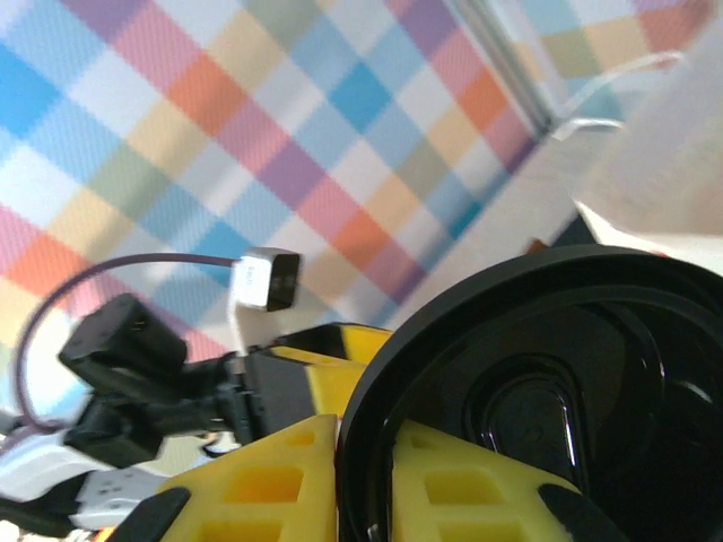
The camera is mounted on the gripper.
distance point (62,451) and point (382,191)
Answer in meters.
0.605 m
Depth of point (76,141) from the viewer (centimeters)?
60.5 cm
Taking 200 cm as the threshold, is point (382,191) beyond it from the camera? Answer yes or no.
no
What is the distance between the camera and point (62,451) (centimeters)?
39.4 cm
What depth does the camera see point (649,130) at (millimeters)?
315 mm
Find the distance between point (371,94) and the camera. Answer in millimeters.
750 mm
